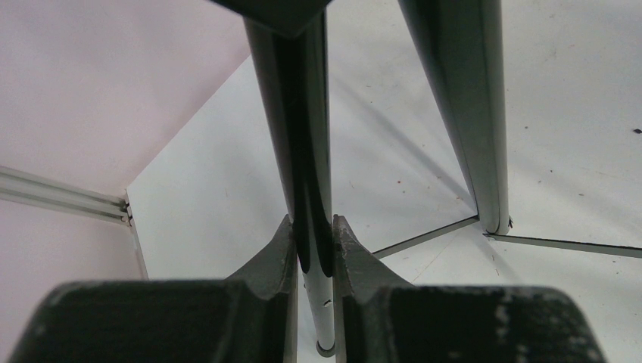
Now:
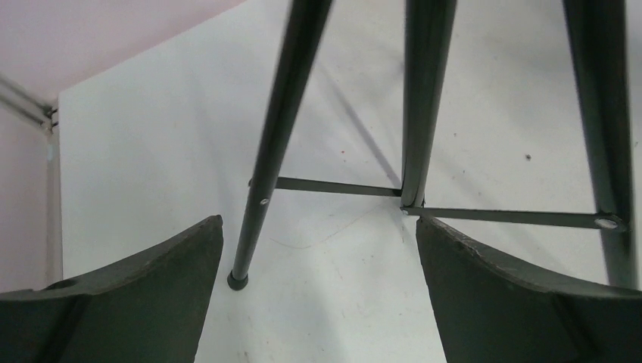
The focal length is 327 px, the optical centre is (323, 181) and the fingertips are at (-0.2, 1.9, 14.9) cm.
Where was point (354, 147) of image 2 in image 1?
[411, 172]
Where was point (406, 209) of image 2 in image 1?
[492, 236]
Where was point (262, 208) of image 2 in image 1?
[327, 309]
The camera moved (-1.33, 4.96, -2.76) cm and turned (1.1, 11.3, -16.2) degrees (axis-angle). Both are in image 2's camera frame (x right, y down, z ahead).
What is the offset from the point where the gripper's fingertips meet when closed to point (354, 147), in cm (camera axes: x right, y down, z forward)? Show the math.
Match in image 1: (411, 172)
Lens distortion: small
Without the rotation = (411, 172) rotated by (-1.1, -11.3, 16.2) degrees = (344, 194)
Disparity in y = 194 − 147 = 47 px
Pixels from centre = 194 − 181 = 13 px
Depth = (focal length × move down − pixels from centre × move ahead) / disparity = (327 × 4.96 − 13 × (-2.76)) / 47 = (1621.92 − (-35.88)) / 47 = 1657.8 / 47 = 35.3 cm
Right of the camera = (x − centre x) × depth / focal length = (354 − 323) × 35.3 / 327 = 3.3 cm
Down from the camera = (y − centre y) × depth / focal length = (147 − 181) × 35.3 / 327 = -3.7 cm
From the fingertips = (right, down, depth) − fingertips = (3.3, -3.7, 35.3) − (-0.2, 1.9, 14.9) = (3.5, -5.6, 20.4) cm
Between the fingers? no
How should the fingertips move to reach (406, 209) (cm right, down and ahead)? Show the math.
Match in image 1: (492, 236)
Lens distortion: small
Without the rotation = (492, 236) rotated by (-1.1, -11.3, 16.2) degrees = (398, 272)
Disparity in y = 272 − 209 = 63 px
Pixels from centre = 272 − 181 = 91 px
Depth = (focal length × move down − pixels from centre × move ahead) / disparity = (327 × 4.96 − 91 × (-2.76)) / 63 = (1621.92 − (-251.16)) / 63 = 1873.08 / 63 = 29.7 cm
Right of the camera = (x − centre x) × depth / focal length = (406 − 323) × 29.7 / 327 = 7.5 cm
Down from the camera = (y − centre y) × depth / focal length = (209 − 181) × 29.7 / 327 = 2.5 cm
From the fingertips = (right, down, depth) − fingertips = (7.5, 2.5, 29.7) − (-0.2, 1.9, 14.9) = (7.7, 0.6, 14.8) cm
Between the fingers? no
